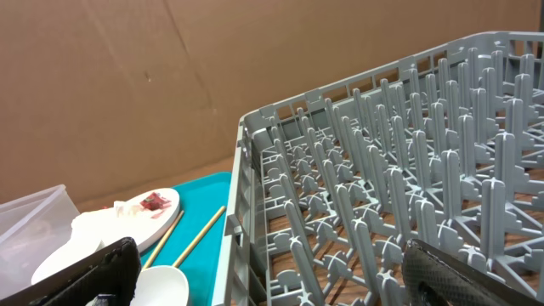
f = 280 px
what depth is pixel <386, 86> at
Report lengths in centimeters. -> 50.2 centimeters
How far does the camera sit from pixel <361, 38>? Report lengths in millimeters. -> 536 millimeters
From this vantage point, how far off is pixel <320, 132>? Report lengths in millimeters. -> 554 millimeters
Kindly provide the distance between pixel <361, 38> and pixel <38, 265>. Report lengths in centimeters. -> 69.9 centimeters
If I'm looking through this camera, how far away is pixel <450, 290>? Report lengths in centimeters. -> 7.1 centimeters
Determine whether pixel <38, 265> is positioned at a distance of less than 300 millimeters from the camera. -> no
